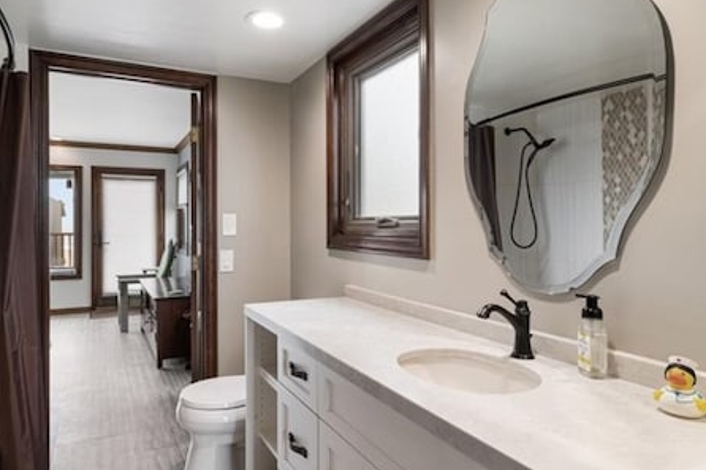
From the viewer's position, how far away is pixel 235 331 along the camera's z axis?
2.93m

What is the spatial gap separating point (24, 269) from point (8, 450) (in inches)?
30.8

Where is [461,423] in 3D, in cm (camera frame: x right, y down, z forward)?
(20, 34, 90)

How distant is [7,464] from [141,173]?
5233mm

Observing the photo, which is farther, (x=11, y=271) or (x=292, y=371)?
(x=11, y=271)

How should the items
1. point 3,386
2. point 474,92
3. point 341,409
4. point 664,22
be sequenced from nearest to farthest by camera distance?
point 664,22, point 341,409, point 474,92, point 3,386

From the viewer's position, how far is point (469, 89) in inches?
64.8

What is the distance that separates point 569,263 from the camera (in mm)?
1312

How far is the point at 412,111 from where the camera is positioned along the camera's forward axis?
205 cm

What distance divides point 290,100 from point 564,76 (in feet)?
6.75

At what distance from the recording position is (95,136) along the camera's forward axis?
19.6 feet

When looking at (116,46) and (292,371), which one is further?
(116,46)

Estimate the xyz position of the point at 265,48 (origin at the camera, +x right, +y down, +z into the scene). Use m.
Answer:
(-0.45, -0.94, 2.51)

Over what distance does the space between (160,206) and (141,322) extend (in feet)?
5.90

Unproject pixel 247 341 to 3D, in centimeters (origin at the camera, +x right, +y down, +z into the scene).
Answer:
(-45, 45, 210)

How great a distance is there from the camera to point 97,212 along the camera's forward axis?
260 inches

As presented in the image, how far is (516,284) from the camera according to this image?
1.47 meters

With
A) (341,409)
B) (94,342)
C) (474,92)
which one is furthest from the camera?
(94,342)

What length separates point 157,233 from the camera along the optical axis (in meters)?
6.99

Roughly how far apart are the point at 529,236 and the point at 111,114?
14.8 ft

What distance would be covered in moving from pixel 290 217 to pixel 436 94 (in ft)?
5.03

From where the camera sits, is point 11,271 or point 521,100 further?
point 11,271

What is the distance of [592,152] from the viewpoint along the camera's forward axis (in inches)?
49.5
